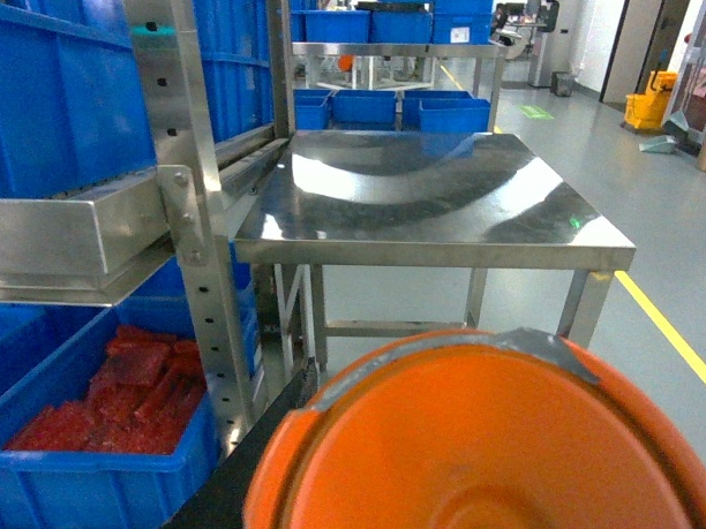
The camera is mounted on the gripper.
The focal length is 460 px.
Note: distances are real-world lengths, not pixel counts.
the point at <509, 229> / the point at <6, 402> distance: 84 cm.
depth of the point at <509, 229>: 68 cm.
the point at <127, 373> to the point at <295, 246> straight line: 55 cm.
the point at <147, 349> farther than the point at <54, 103> by: 53 cm.
the point at <295, 246> camera distance: 64 cm.
